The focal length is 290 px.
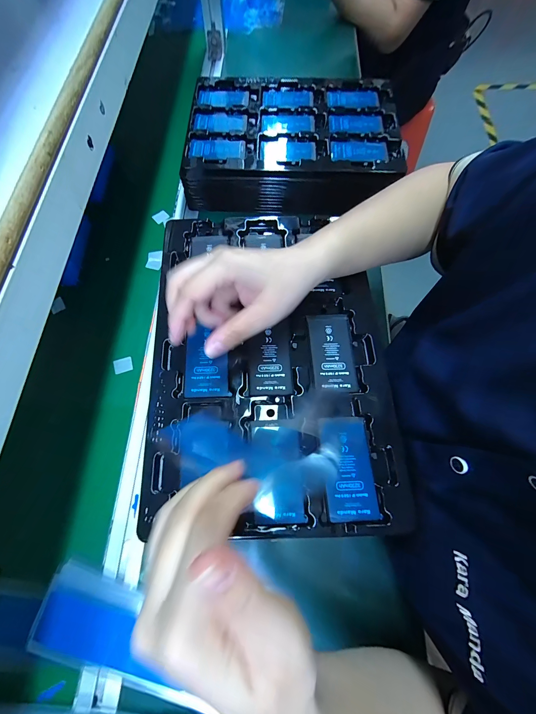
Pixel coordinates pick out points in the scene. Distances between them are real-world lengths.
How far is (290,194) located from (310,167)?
4.7 cm

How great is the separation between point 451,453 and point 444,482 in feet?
0.076

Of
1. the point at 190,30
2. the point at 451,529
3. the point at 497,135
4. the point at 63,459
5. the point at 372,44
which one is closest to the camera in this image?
the point at 451,529

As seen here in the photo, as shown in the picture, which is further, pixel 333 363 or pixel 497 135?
pixel 497 135

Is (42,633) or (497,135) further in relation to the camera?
(497,135)

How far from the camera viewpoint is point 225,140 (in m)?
0.451

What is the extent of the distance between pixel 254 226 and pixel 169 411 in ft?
0.777

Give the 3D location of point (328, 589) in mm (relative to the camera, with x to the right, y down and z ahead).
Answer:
(65, 260, 317)

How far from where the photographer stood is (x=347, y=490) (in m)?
0.247

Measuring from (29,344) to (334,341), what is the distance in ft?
0.851

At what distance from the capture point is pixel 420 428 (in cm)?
24.3

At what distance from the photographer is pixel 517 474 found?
170 mm

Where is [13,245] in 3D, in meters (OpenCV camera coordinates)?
(-0.164, -0.071, 0.176)

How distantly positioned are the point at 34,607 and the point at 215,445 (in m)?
0.267

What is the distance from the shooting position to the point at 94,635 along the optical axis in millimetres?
270

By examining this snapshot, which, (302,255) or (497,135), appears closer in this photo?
(302,255)

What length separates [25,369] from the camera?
0.194m

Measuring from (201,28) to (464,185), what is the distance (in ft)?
2.537

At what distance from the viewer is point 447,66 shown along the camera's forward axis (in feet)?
3.129

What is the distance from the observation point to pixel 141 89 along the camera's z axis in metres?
0.710

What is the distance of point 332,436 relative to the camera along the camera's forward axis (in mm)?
263

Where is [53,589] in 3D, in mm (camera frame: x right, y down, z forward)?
(-227, 247, 283)

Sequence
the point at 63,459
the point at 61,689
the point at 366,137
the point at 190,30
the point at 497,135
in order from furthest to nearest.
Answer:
the point at 497,135
the point at 190,30
the point at 366,137
the point at 63,459
the point at 61,689
